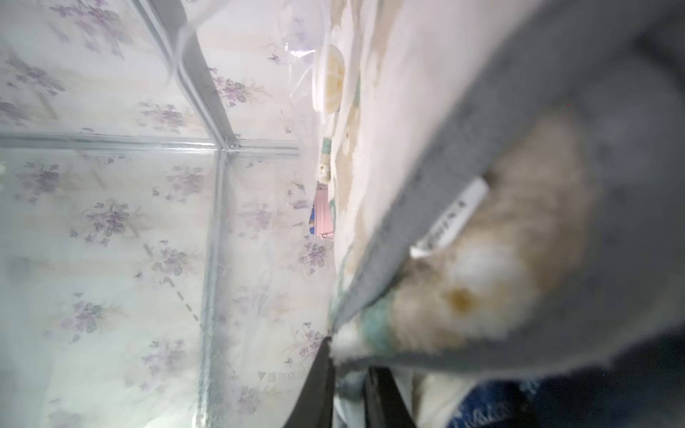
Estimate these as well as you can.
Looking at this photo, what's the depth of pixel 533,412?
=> 9.1 cm.
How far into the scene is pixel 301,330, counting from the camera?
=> 66.4 cm.
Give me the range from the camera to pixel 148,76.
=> 52.2 cm.
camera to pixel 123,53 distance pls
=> 47.3 cm.
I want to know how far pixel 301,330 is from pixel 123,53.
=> 70.2 cm.
